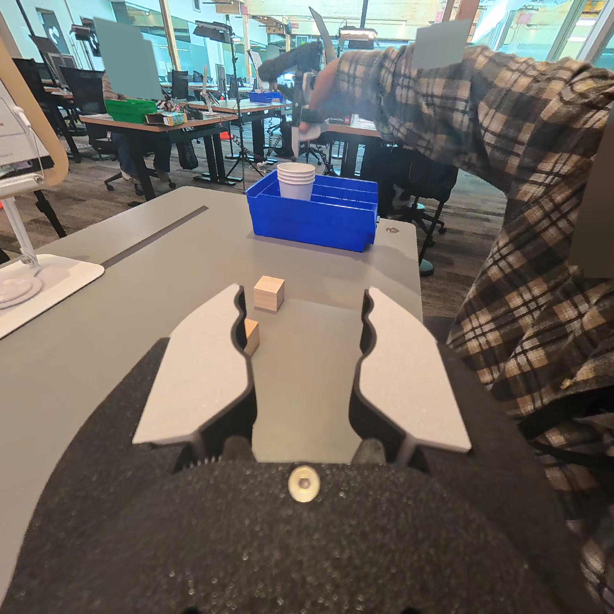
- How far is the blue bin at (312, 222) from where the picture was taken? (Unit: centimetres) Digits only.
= 56.6
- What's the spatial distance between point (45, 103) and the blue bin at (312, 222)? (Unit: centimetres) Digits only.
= 443.6
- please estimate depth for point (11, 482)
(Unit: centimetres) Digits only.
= 23.0
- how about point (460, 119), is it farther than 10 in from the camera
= Yes.
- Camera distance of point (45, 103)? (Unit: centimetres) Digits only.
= 297.4
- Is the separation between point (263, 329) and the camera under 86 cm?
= Yes.
